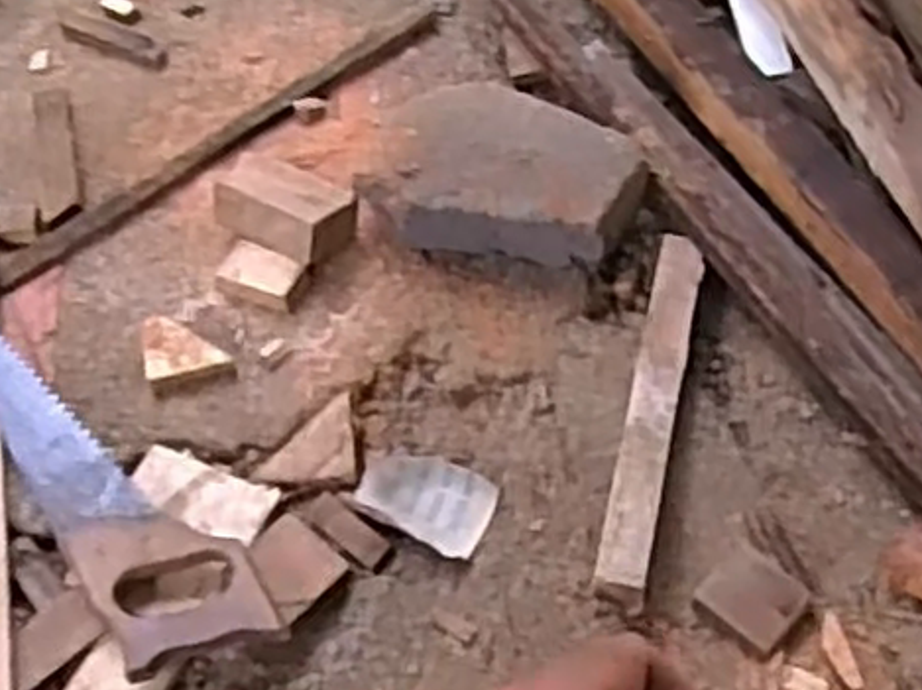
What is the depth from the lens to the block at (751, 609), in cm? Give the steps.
Edge pixels: (713, 569), (792, 632)
Physical span parallel to the image plane ≈ 6.5 cm
Span in the image = sqrt((792 - 713)^2 + (632 - 569)^2) = 101 px
Focal length ≈ 1330 px
Distance from the camera = focal length * physical span / span in the image = 1330 * 6.5 / 101 = 85.6 cm
